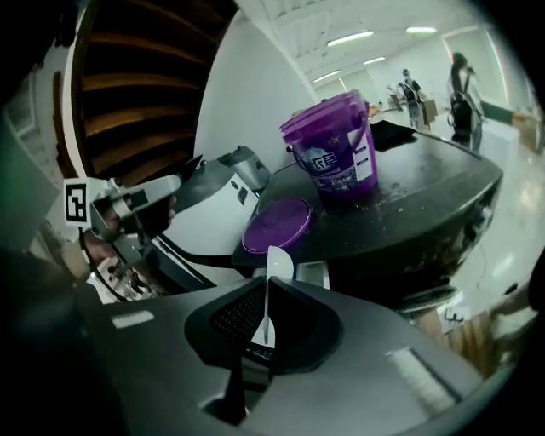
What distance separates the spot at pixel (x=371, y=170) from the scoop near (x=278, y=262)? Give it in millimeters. 221 mm
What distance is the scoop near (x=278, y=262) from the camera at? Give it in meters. 0.125 m
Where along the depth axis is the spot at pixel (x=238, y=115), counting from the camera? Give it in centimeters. 120.4 cm
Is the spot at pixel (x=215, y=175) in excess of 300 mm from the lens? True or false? True
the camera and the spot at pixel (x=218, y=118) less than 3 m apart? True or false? True
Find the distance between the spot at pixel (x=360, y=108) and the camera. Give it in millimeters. 127 mm
